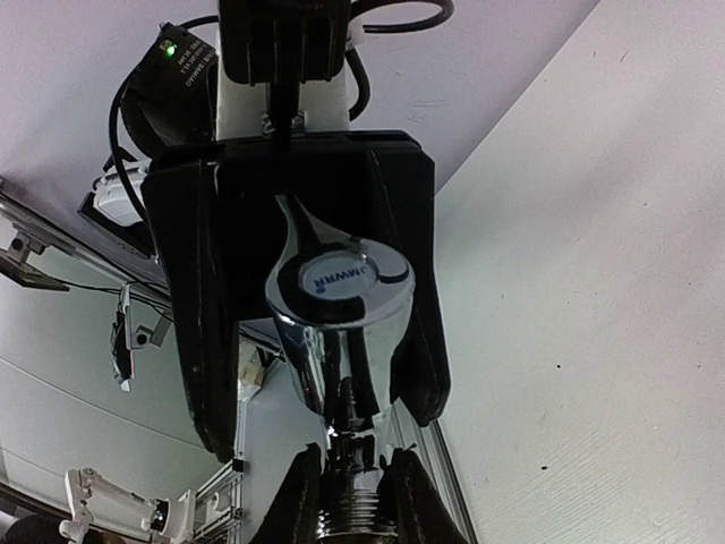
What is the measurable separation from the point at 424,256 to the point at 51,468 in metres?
2.85

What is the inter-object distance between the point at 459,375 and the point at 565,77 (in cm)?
47.2

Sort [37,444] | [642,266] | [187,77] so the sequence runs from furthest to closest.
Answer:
[37,444], [642,266], [187,77]

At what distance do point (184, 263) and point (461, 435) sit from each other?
0.38 m

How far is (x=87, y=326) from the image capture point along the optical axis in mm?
1243

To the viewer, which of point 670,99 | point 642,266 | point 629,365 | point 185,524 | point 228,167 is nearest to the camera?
point 228,167

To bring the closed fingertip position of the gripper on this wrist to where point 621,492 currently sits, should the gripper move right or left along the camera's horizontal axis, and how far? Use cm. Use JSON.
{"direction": "right", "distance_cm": 20.6}

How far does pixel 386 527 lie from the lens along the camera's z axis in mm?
78

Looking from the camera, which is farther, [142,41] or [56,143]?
[56,143]

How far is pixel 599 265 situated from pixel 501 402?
172 mm

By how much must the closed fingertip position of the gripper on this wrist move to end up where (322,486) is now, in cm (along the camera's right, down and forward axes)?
(-1.0, 0.0, -1.0)

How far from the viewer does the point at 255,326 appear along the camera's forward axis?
80.2 centimetres

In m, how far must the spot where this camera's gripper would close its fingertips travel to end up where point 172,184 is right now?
0.10

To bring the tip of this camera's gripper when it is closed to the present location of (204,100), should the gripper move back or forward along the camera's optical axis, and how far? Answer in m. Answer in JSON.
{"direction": "forward", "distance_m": 0.081}

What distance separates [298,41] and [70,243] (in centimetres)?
73.6

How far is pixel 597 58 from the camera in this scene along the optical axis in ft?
1.46

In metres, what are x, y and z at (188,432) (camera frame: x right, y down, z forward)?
(-0.779, 0.750, 1.622)

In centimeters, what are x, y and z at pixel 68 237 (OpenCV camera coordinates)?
(-54.8, -6.8, 60.9)

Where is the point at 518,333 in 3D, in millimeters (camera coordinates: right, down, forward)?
(176, 65, 391)

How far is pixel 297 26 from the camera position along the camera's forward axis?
0.09m

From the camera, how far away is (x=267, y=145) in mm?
132

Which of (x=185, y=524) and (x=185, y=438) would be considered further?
(x=185, y=438)

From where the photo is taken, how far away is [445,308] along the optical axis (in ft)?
1.67

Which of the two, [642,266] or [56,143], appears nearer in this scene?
[642,266]

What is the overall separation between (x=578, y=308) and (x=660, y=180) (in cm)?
16.2

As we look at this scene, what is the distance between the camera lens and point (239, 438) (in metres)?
0.85

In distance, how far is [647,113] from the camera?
34.2cm
